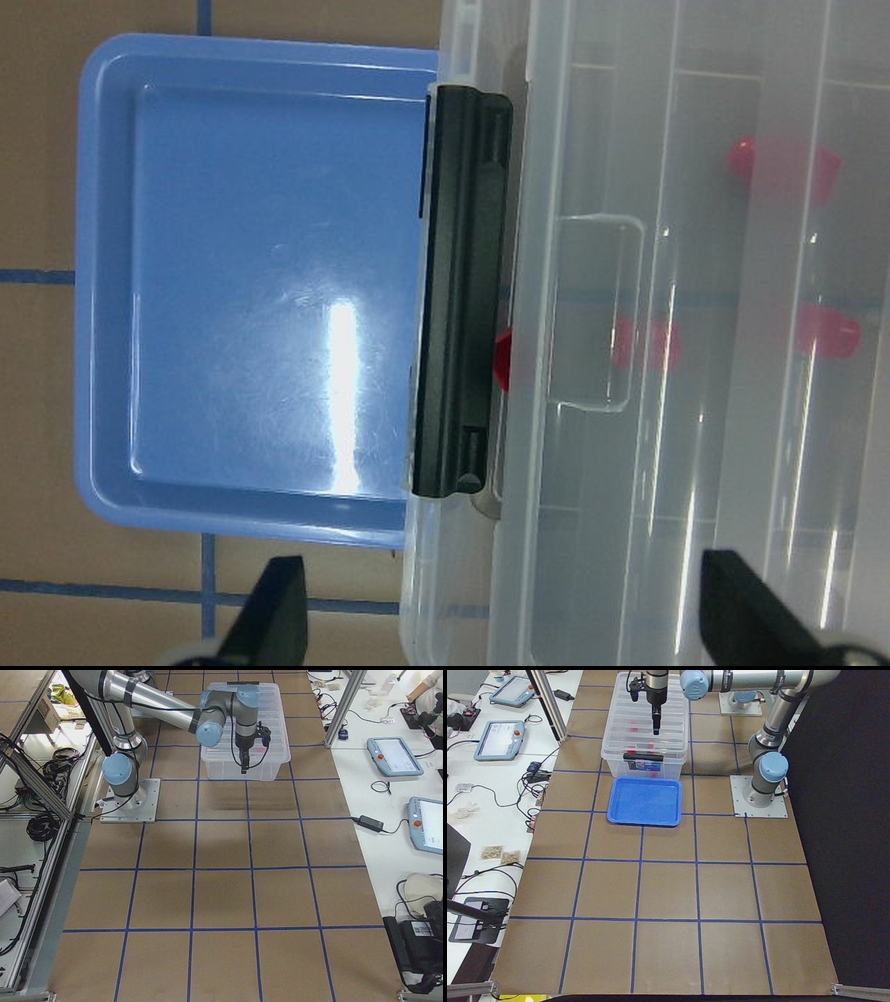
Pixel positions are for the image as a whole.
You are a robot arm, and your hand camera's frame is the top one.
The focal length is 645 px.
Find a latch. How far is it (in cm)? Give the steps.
Position in the image: (456, 292)
Opposite edges: (448, 495), (470, 87)
Span in the image = sqrt((470 - 448)^2 + (495 - 87)^2) = 409 px
Physical span ≈ 17.5 cm
Depth = focal length * physical span / span in the image = 645 * 17.5 / 409 = 27.6 cm
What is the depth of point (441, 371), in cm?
27.9
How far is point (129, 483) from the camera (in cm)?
46.3
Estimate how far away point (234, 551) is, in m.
0.475
